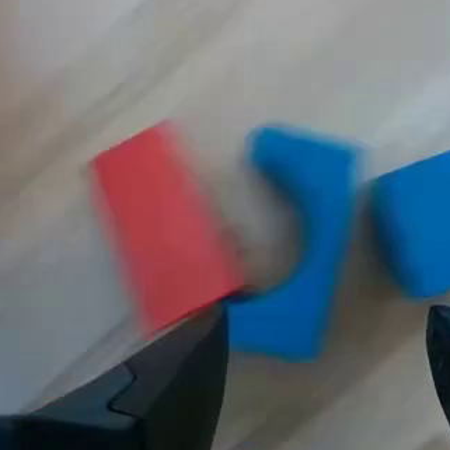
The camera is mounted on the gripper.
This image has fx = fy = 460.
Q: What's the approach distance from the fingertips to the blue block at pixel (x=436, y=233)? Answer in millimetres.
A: 31 millimetres
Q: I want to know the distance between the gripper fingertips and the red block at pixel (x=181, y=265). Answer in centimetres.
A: 5.0 centimetres
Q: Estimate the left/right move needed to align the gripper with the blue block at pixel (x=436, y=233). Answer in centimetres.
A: right 3.3 centimetres
